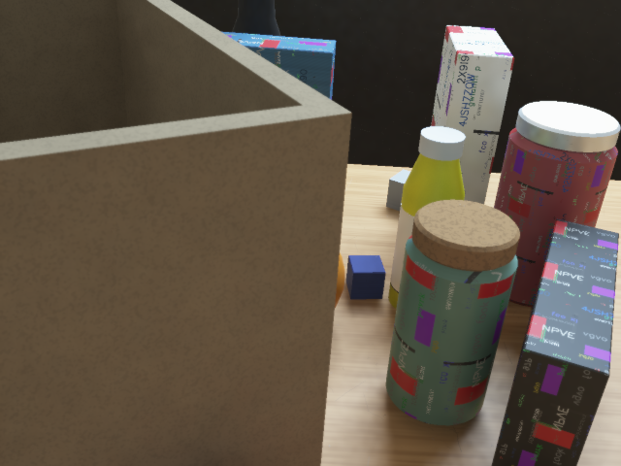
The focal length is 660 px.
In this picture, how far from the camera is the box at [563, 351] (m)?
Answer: ~0.329 m
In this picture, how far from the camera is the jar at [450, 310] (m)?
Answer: ~0.355 m
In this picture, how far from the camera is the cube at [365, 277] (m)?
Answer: ~0.505 m
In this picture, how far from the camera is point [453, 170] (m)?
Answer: ~0.450 m
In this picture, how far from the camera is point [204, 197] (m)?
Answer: ~0.222 m
